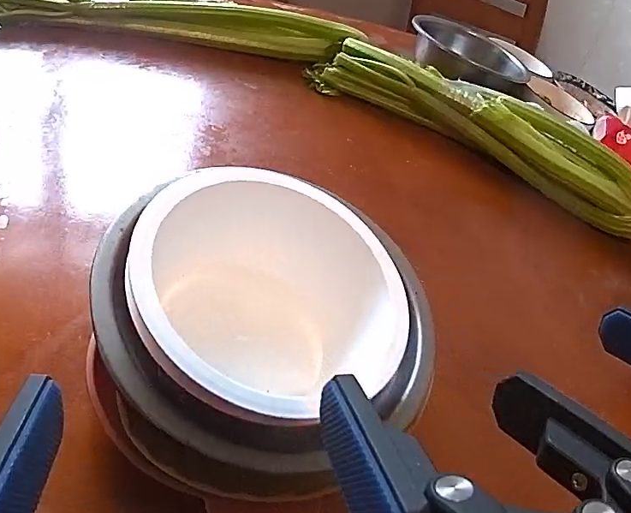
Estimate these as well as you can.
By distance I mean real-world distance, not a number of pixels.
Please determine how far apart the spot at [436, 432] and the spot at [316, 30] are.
43.3 centimetres
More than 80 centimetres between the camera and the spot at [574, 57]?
Yes
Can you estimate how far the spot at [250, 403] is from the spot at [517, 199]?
41.9 centimetres
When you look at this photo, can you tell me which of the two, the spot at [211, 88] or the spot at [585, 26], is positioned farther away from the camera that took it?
The spot at [585, 26]
